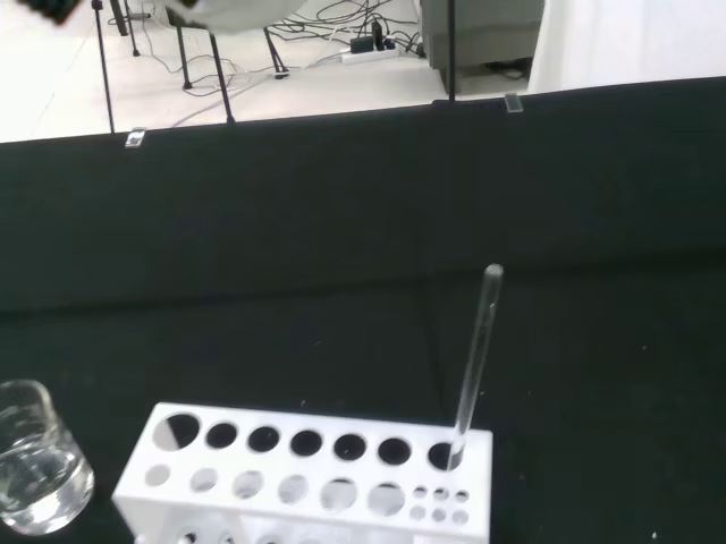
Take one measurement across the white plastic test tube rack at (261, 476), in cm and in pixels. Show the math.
True span ≈ 22.8 cm
Edges: (123, 473), (490, 473)
Apparent span = 490 - 123 = 367 px
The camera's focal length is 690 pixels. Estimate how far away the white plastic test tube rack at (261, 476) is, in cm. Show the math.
Distance = focal length · true span / apparent span = 690 · 22.8 / 367 = 42.9 cm
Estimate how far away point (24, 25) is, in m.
3.118
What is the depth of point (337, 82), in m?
2.540
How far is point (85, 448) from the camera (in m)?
0.561
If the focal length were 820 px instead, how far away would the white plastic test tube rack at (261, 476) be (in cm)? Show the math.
Distance = focal length · true span / apparent span = 820 · 22.8 / 367 = 50.9 cm
